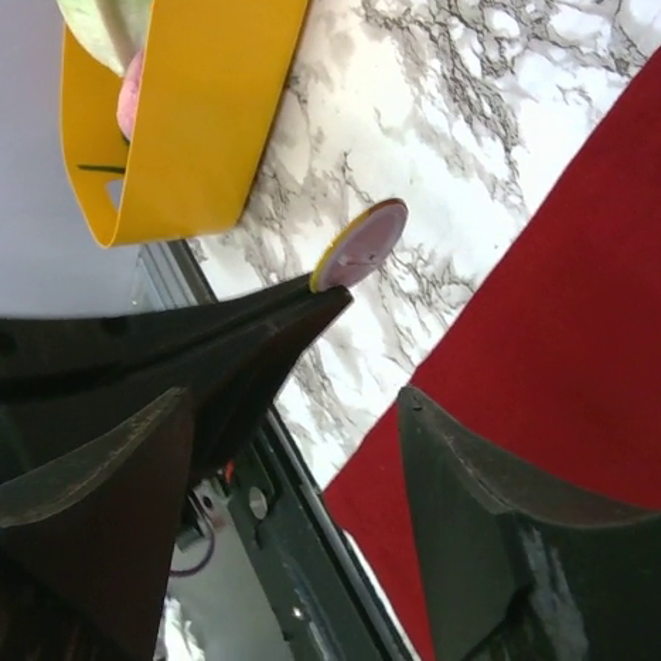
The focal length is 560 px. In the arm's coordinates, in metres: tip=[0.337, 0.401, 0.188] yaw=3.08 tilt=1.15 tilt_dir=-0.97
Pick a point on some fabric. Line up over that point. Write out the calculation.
Fabric: pixel (603, 355)
Going straight down, the gripper lands at: (603, 350)
Offset right in the image ≈ 0.000 m
Offset up in the image ≈ -0.003 m
Image right, in the arm's axes = (cos(yaw), sin(yaw)) = (cos(3.08), sin(3.08)) = (-0.998, 0.062)
Image up, in the arm's axes = (-sin(yaw), cos(yaw)) = (-0.062, -0.998)
Move = offset right * image right + offset up * image up = 0.000 * (-0.998, 0.062) + (-0.003) * (-0.062, -0.998) = (0.000, 0.003) m
New position = tip + move = (0.337, 0.401) + (0.000, 0.003) = (0.337, 0.404) m
Distance to move = sqrt(0.000^2 + 0.003^2) = 0.003 m
Lined up to begin with (within 0.02 m)? 0.003 < 0.02, so yes
